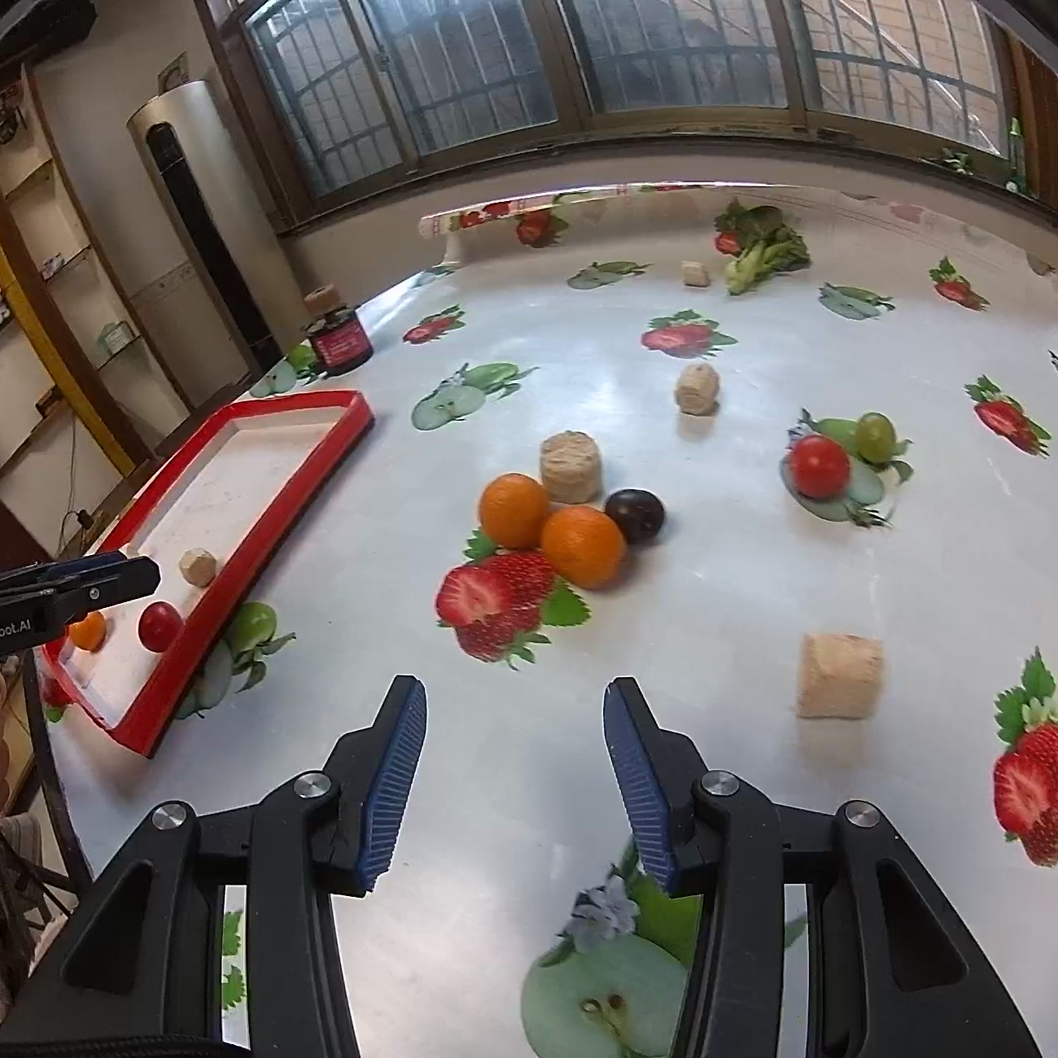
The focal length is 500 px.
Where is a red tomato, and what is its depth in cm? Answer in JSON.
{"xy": [821, 468], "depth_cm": 20.1}
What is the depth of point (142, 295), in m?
1.488
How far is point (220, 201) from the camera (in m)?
1.292
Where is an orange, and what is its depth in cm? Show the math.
Pixel: (581, 545)
Opposite edges: (552, 514), (614, 576)
Apparent size = √((614 − 552)² + (576 − 514)²) = 88 px
Physical size ≈ 3.7 cm
Depth = focal length × physical size ÷ apparent size = 500 × 3.7 ÷ 88 = 21.0 cm
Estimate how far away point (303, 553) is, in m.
0.293
